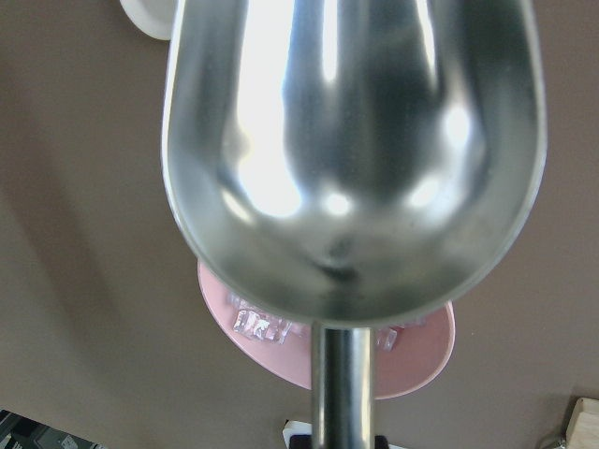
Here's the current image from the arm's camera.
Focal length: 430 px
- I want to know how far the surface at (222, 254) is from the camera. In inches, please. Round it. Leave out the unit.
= 5
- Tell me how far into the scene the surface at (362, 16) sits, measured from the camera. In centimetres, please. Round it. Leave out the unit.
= 12
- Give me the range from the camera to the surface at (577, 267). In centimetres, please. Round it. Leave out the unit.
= 33
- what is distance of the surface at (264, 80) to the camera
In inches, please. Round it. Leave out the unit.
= 5
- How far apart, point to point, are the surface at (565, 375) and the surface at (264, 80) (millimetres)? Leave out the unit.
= 412
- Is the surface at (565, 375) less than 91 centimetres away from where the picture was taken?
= yes
